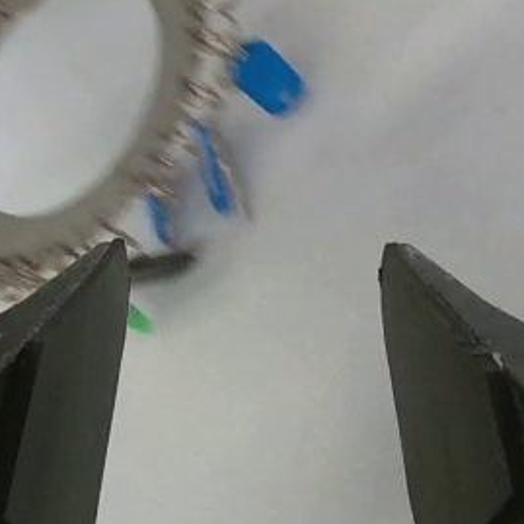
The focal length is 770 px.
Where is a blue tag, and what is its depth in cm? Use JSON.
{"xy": [265, 78], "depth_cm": 35.3}
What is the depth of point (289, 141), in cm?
37.0
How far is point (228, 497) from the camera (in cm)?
32.9
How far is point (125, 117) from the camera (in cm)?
39.5
